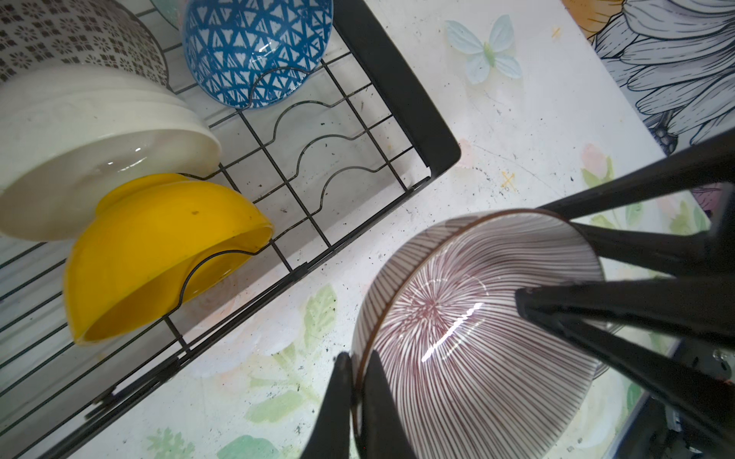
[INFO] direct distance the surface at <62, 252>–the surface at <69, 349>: 2.7 in
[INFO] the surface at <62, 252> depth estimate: 7.9 in
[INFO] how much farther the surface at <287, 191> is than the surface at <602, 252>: 5.0 in
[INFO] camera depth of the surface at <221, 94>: 8.1 in
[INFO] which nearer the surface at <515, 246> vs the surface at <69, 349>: the surface at <515, 246>
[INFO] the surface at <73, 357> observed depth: 7.6 in
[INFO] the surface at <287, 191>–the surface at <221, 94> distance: 3.5 in
